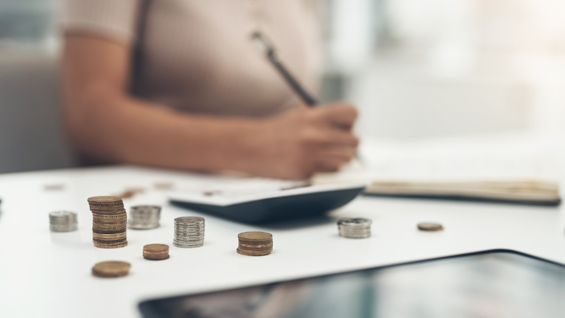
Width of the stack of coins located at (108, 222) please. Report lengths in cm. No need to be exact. 2 centimeters
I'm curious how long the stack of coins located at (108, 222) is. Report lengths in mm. 34 millimeters
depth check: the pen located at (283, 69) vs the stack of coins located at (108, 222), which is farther the pen
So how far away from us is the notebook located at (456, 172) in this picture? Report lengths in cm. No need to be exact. 69 centimeters
